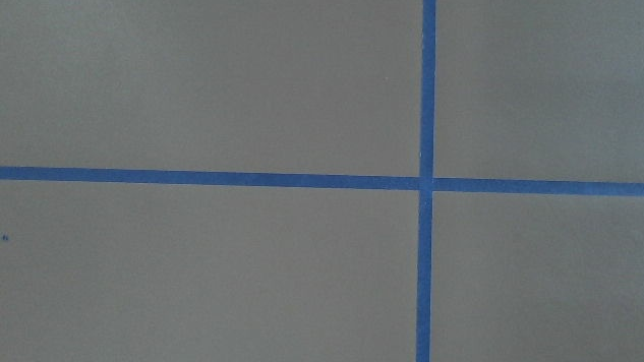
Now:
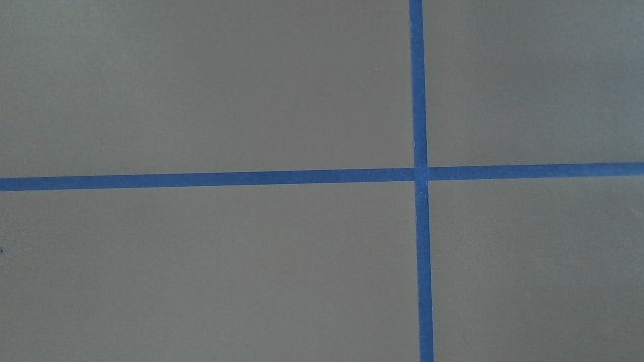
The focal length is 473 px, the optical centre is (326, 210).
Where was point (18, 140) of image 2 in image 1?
[29, 130]
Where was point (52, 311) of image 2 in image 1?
[53, 300]
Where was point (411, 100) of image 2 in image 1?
[420, 110]
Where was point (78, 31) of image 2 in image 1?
[95, 25]
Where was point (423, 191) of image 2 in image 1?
[427, 201]
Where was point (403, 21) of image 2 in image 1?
[415, 33]
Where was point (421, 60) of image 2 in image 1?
[432, 72]
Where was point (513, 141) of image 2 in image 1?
[518, 157]
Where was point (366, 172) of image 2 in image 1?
[372, 179]
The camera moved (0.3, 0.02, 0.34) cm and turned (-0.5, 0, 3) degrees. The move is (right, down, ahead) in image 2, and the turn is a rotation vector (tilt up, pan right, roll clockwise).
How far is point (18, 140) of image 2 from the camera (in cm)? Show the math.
Same point in image 1: (29, 130)
Lens distortion: small
With the camera's turn undone = (29, 130) rotated by (0.5, 0, -3) degrees = (25, 141)
Disparity in x = 25 - 18 = 7 px, too small to triangulate
Estimated depth ~ 35.4 cm
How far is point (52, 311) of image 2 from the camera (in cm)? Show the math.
Same point in image 1: (53, 300)
Lens distortion: small
With the camera's turn undone = (53, 300) rotated by (0.5, 0, -3) degrees = (58, 310)
Disparity in x = 58 - 52 = 6 px, too small to triangulate
Estimated depth ~ 35.0 cm
